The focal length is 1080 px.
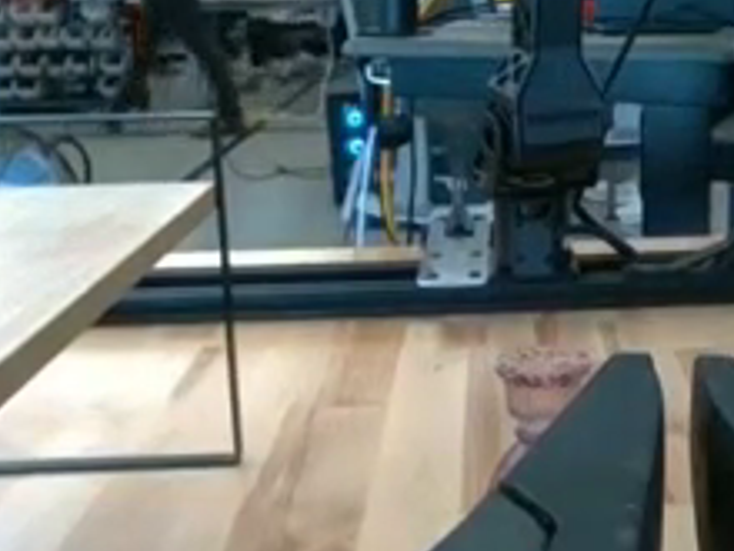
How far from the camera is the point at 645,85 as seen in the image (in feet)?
3.441

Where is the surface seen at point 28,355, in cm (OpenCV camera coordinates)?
(-10.4, 2.5, 37.1)

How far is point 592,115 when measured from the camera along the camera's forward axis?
72.7 centimetres

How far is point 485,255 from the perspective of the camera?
32.44 inches

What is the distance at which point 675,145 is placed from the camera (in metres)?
1.066

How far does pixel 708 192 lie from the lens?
1.072 meters

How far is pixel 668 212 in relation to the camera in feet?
3.602

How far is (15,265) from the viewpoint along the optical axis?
0.445 meters

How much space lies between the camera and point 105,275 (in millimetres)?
430

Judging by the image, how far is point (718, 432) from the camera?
0.287 ft
